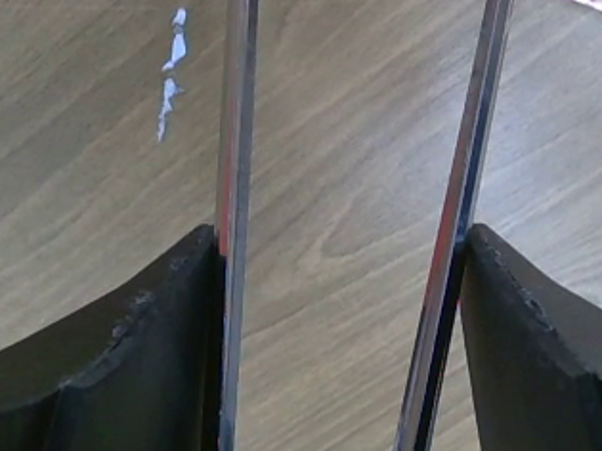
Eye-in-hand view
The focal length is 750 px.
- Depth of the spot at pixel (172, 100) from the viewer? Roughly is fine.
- About 0.27 metres.
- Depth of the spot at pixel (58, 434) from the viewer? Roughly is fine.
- About 0.07 metres.
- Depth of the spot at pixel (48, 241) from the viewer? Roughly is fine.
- About 0.29 metres.
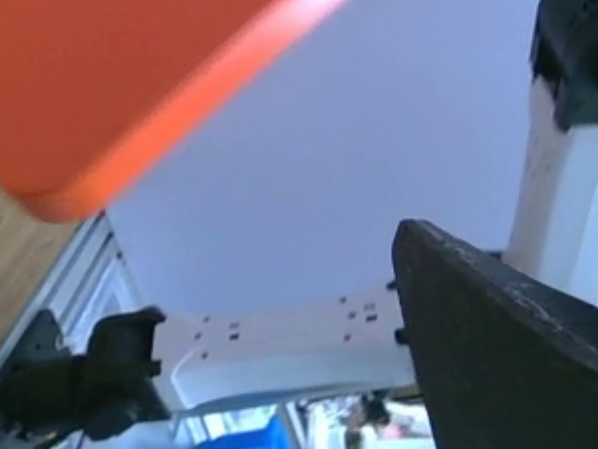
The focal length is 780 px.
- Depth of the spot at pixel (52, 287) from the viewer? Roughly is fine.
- About 0.78 metres.
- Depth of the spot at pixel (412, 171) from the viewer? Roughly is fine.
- About 0.89 metres.
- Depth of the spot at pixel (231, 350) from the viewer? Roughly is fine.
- About 0.60 metres.
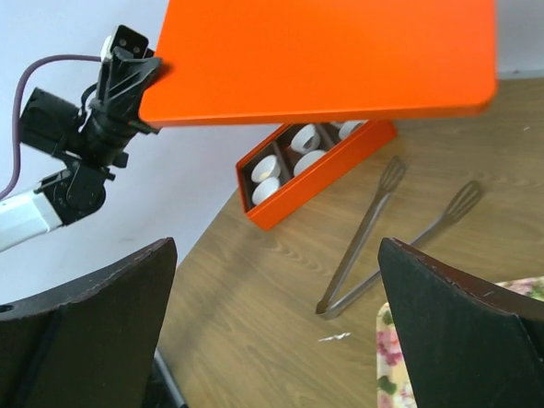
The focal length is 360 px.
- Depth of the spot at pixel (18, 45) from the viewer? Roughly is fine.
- About 0.67 metres.
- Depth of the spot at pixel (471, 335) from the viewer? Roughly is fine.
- About 0.08 metres.
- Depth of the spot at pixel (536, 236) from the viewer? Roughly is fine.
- About 0.39 metres.
